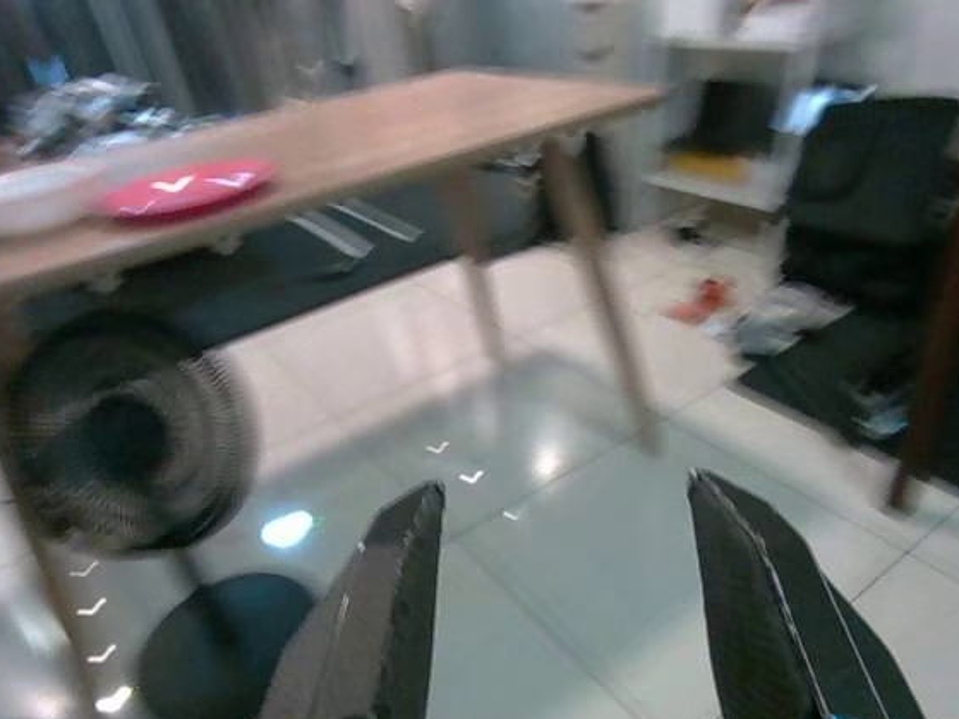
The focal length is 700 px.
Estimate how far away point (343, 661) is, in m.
0.071
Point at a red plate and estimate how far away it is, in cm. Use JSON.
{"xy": [186, 186], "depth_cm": 80.9}
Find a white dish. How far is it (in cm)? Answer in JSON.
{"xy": [24, 193], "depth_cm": 84.3}
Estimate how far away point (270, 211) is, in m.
0.765
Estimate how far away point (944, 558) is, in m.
1.095
